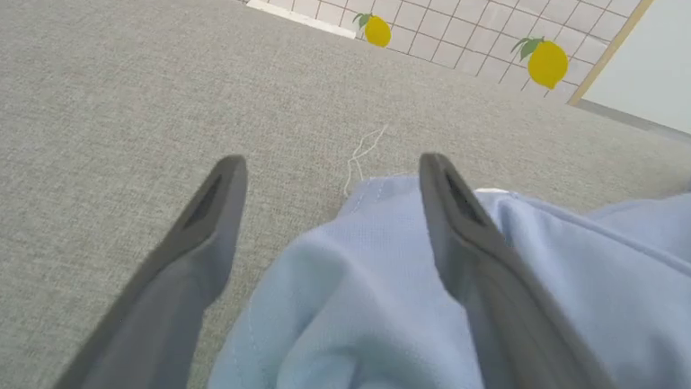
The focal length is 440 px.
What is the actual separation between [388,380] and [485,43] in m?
0.84

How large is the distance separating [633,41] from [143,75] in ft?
3.65

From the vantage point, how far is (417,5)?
31.18 inches

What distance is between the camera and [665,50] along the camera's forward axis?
3.250 feet

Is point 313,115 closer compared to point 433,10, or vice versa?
point 313,115

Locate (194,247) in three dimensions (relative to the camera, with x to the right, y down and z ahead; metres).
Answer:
(-0.027, 0.009, 0.078)

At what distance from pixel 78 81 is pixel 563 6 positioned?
2.690 feet

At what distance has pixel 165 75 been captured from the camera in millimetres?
236

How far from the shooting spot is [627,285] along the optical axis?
133 millimetres

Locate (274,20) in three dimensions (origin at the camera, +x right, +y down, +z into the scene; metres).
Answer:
(-0.057, -0.142, 0.338)

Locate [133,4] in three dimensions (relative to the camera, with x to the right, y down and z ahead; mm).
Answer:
(-152, -137, 289)

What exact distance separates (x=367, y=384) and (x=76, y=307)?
9.8 cm

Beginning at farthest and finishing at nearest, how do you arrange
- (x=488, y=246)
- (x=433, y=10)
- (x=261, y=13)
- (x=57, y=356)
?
(x=433, y=10)
(x=261, y=13)
(x=57, y=356)
(x=488, y=246)

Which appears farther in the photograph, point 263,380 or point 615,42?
point 615,42

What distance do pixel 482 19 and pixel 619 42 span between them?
0.850 feet

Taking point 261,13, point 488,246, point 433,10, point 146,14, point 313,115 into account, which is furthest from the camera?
point 433,10

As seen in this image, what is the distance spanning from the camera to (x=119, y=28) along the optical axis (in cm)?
25.9

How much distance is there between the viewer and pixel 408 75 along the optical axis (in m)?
0.33

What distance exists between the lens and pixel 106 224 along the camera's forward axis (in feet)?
0.54

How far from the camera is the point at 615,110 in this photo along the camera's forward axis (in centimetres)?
110.3

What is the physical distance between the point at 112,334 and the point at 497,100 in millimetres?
330

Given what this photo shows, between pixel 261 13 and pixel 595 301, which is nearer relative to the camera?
pixel 595 301

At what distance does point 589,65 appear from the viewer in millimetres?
844
